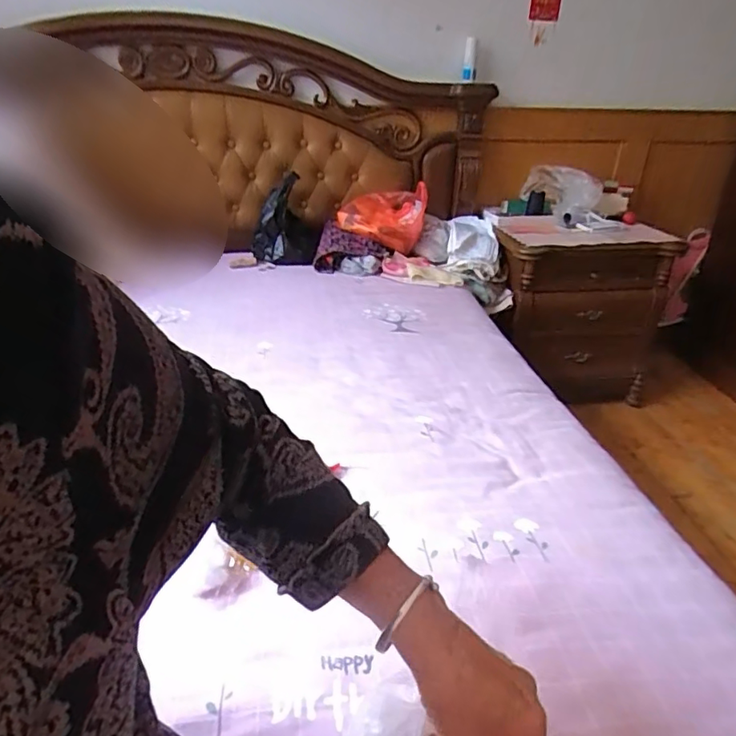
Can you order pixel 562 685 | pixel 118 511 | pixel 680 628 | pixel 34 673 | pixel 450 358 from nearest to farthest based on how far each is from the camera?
pixel 34 673
pixel 118 511
pixel 562 685
pixel 680 628
pixel 450 358

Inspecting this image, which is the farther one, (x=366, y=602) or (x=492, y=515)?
(x=492, y=515)

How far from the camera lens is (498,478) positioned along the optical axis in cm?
81.1

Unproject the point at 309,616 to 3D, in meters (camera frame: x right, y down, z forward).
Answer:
(-0.065, 0.277, 0.599)

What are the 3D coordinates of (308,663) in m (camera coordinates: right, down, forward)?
(-0.060, 0.297, 0.541)

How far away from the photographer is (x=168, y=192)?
5.246 feet

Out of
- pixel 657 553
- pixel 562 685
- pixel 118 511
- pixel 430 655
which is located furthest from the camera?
pixel 657 553

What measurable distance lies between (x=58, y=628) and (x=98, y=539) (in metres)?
0.04

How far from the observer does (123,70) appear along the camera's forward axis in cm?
141.0

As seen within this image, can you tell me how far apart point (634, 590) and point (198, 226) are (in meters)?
1.46

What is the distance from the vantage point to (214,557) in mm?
621

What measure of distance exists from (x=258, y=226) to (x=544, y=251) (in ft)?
2.65

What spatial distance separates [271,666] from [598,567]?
1.316 feet

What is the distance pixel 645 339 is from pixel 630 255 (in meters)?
0.32

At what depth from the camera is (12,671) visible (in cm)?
18.8

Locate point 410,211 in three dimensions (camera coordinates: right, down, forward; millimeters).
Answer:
(123, -449, 1541)

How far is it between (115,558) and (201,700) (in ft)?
1.15

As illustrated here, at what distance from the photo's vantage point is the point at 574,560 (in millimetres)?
665

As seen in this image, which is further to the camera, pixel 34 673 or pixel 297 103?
pixel 297 103

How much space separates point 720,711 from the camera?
19.80 inches

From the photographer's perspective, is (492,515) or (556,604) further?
(492,515)

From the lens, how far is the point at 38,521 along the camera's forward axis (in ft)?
0.64

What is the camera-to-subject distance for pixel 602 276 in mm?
1468
